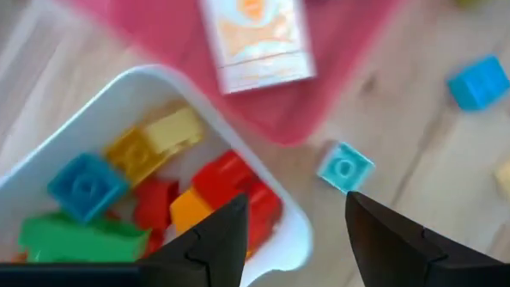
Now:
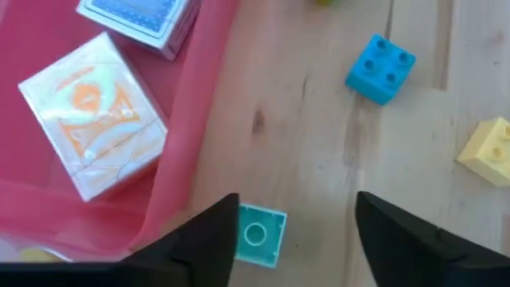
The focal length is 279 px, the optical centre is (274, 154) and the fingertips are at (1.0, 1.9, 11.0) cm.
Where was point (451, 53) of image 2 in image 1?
out of view
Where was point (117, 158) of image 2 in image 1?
[261, 68]
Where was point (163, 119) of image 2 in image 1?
[310, 55]
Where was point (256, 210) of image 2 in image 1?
[352, 152]
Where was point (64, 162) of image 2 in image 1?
[219, 53]
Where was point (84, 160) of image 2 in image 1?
[235, 58]
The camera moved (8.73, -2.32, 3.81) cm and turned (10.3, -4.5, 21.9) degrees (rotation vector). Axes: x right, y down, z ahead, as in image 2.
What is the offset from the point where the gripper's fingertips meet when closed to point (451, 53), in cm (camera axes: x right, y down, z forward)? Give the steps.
Same point in image 1: out of view, so can't triangulate
Depth by eye: about 19.8 cm
Right of the camera: about 12.7 cm
Down from the camera: about -7.3 cm
From the fingertips = (right, down, depth) - fingertips = (12.7, -7.3, 19.8) - (1.0, 1.9, 11.0) = (11.7, -9.2, 8.8) cm
Between the fingers? no
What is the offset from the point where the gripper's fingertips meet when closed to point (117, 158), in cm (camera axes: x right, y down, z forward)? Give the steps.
Same point in image 1: (261, 68)
Lens distortion: small
Without the rotation = (261, 68) rotated by (-10.3, 4.5, -21.9) degrees = (262, 126)
Parallax in x = 262 - 117 = 145 px
Pixels from centre = 262 - 274 = -12 px
Depth = (focal length * move right - pixels from centre * move ahead) / parallax = (279 * 8.73 - (-12) * 3.81) / 145 = (2435.67 - (-45.72)) / 145 = 2481.39 / 145 = 17.1 cm
Right of the camera = (x - centre x) * depth / focal length = (117 - 274) * 17.1 / 279 = -9.6 cm
Down from the camera = (y - centre y) * depth / focal length = (158 - 154) * 17.1 / 279 = 0.2 cm
From the fingertips = (right, down, depth) - fingertips = (-9.6, 0.2, 17.1) - (1.0, 1.9, 11.0) = (-10.6, -1.7, 6.1) cm
Between the fingers? no
